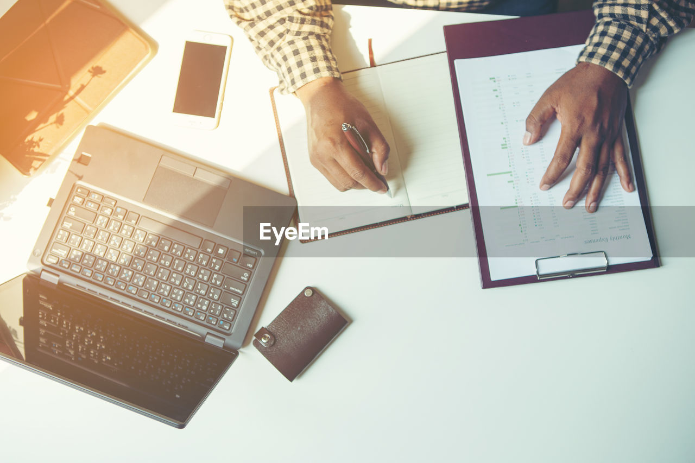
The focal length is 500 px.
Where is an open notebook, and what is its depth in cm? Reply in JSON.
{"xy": [407, 138], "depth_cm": 67.7}
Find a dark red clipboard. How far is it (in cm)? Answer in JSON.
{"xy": [519, 43], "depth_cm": 68.0}
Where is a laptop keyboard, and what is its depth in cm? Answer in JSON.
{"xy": [152, 259], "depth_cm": 66.4}
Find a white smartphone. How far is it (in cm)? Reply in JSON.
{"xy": [202, 80], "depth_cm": 70.0}
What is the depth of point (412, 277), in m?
0.67
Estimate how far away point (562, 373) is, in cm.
65.7
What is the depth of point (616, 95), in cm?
65.8
